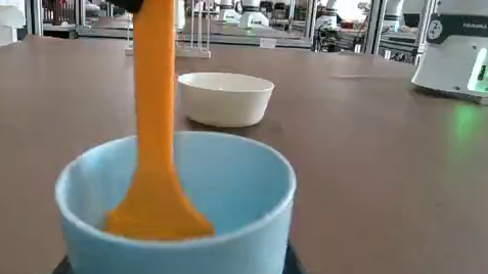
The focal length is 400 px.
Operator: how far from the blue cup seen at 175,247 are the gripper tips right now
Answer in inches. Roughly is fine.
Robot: approximately 3 inches
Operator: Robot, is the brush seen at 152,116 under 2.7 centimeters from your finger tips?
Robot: no
